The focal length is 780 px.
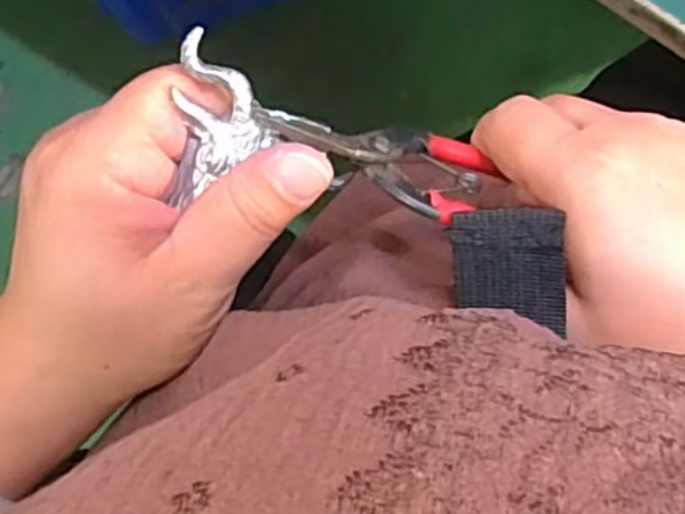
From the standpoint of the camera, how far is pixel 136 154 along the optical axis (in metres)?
0.21

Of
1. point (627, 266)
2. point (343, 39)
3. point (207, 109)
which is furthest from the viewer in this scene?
point (343, 39)

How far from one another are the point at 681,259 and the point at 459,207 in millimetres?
61

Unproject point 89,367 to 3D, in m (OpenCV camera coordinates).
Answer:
(-0.067, 0.029, 0.221)

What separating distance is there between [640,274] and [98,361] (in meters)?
0.15

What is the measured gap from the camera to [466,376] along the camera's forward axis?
132 millimetres

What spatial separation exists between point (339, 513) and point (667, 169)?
0.14 meters

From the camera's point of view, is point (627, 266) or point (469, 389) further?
point (627, 266)

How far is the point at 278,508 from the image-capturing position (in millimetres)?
113

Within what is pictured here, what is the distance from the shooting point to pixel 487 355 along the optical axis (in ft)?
0.46

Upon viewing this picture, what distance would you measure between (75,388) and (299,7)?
2.659 ft

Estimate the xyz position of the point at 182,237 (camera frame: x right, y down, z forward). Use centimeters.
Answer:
(-4.2, -0.5, 21.6)

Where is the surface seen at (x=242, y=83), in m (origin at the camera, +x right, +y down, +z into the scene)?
(-0.026, -0.046, 0.212)

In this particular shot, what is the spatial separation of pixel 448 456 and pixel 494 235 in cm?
10.3

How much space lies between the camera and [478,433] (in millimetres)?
121

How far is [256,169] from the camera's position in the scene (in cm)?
20.8

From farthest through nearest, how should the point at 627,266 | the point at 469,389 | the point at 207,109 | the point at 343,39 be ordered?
the point at 343,39, the point at 207,109, the point at 627,266, the point at 469,389

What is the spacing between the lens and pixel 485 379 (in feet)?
0.43

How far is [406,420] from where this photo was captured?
0.12 meters

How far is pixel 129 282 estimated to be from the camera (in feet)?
0.70

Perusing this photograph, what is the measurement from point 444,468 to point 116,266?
0.12 meters

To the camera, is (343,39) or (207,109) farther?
(343,39)
